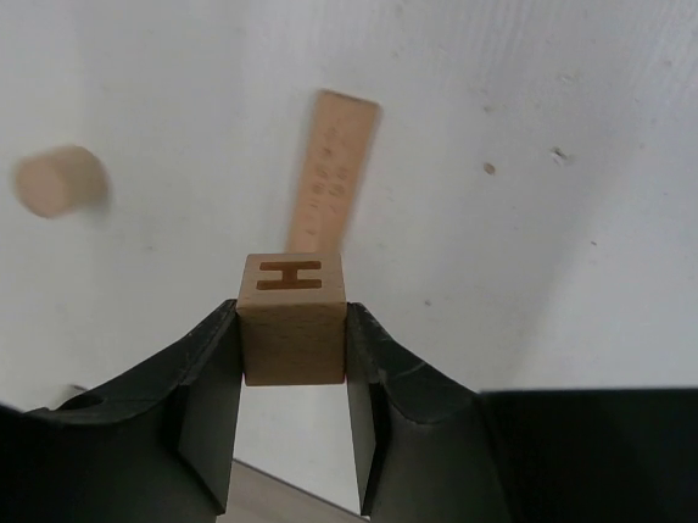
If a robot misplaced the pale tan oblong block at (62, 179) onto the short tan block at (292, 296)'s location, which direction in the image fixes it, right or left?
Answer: Left
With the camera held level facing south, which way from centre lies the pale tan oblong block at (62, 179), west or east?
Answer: East
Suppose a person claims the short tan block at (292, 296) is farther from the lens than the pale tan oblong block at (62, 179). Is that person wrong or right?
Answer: Wrong
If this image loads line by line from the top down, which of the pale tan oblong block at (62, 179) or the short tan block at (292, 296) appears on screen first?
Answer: The pale tan oblong block
